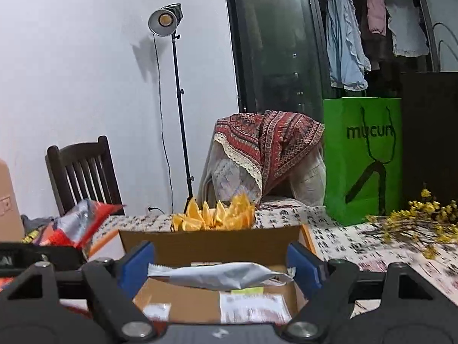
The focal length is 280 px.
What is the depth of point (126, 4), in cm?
147.5
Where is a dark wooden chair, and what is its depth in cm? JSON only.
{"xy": [82, 172], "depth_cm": 106.1}
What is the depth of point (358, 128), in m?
0.516
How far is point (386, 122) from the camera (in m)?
0.516
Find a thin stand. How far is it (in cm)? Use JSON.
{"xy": [179, 95], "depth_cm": 173.2}
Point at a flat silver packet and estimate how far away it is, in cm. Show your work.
Pixel: (217, 276)
Edges: (219, 263), (220, 291)
Span in pixels = √((220 − 219)² + (291 − 263)²) = 28 px
Real span ≈ 1.3 cm
Depth = focal length × real span / span in pixels = 280 × 1.3 / 28 = 13.0 cm
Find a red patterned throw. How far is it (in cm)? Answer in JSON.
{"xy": [270, 145], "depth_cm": 114.1}
